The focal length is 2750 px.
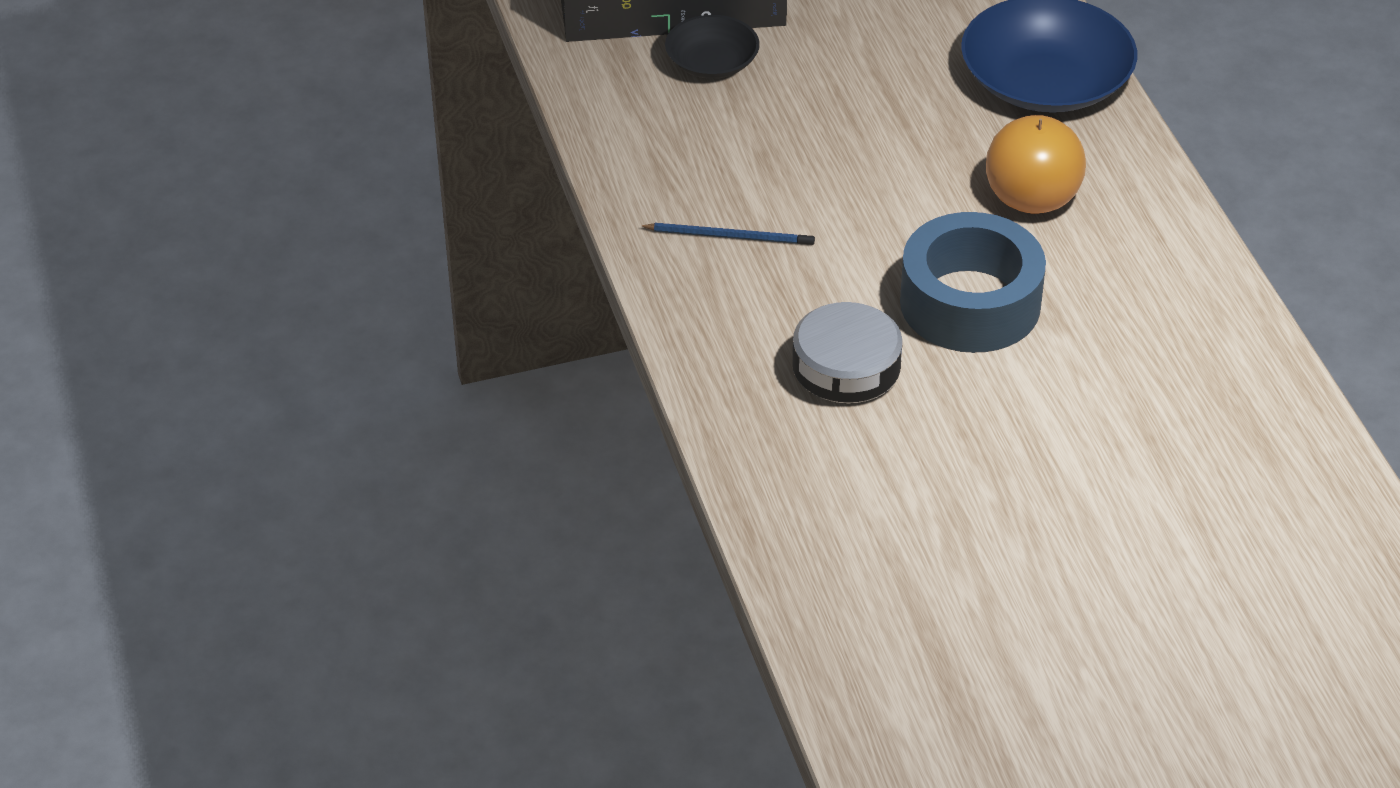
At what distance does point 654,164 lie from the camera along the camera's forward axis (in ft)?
7.639

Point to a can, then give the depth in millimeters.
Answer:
[847, 352], 2120 millimeters

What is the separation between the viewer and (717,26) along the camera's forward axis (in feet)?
7.997

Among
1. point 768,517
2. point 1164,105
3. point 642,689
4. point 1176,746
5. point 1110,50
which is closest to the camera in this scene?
point 1176,746

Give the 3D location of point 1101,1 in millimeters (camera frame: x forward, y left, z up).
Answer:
(3769, -550, 538)

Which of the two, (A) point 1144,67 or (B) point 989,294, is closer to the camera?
(B) point 989,294

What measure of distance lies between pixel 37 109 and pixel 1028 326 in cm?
185.8

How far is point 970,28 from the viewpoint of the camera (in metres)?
2.401

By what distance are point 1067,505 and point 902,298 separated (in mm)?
239

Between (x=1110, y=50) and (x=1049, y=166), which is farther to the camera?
(x=1110, y=50)

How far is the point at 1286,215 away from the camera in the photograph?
3461 millimetres

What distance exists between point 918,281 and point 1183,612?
35.0 centimetres

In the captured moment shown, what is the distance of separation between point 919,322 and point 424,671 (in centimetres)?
97.7

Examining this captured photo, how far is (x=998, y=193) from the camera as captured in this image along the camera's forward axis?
2.261 metres

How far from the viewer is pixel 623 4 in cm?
242.2

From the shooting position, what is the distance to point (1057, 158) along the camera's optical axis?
2.231 metres

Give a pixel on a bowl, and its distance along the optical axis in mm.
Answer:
[1049,53], 2425 mm

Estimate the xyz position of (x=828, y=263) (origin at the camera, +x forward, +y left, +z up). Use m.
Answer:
(2.242, -0.105, 0.106)

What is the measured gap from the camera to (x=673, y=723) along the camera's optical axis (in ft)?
9.526
